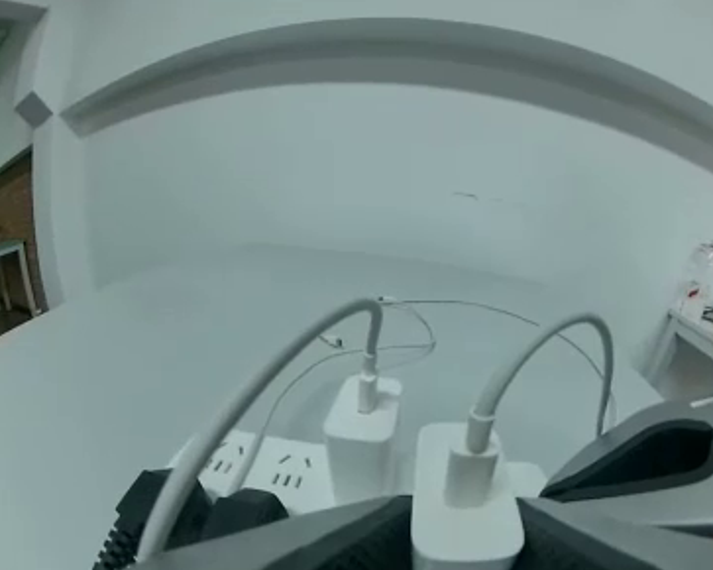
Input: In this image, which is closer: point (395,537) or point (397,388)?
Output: point (395,537)
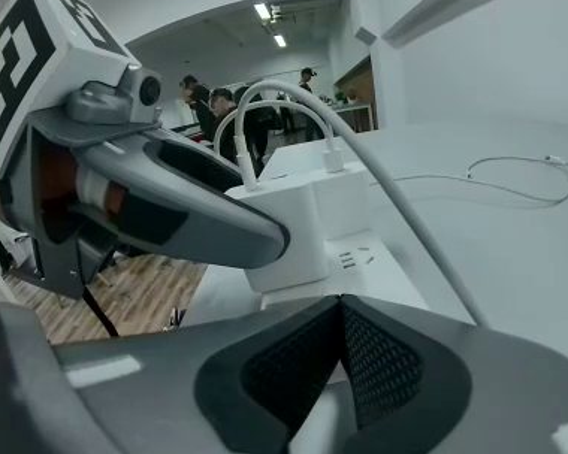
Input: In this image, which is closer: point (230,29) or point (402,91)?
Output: point (402,91)
